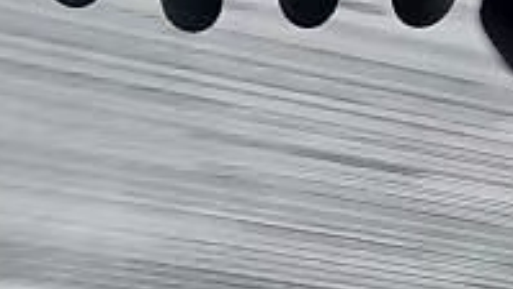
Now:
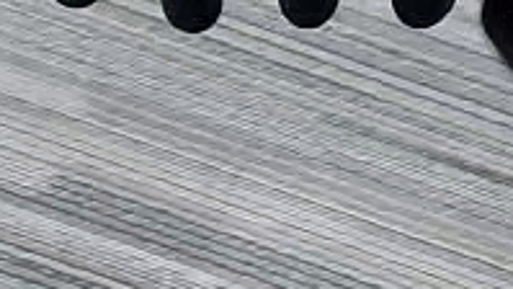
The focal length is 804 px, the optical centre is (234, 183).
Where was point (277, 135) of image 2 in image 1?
[148, 154]
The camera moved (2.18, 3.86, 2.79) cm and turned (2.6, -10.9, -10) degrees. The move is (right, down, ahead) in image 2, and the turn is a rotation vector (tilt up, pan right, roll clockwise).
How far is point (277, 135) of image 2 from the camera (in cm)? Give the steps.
Same point in image 1: (148, 154)
Lens distortion: small
Corrected for the turn = (148, 154) rotated by (-2.6, 10.9, 10) degrees = (304, 189)
Disparity in y = 189 - 135 = 54 px
Pixels from centre = 189 - 183 = 6 px
Depth = (focal length · move down - pixels from centre · move ahead) / disparity = (804 · 3.86 - 6 · 2.79) / 54 = (3103.44 - 16.74) / 54 = 3086.7 / 54 = 57.2 cm
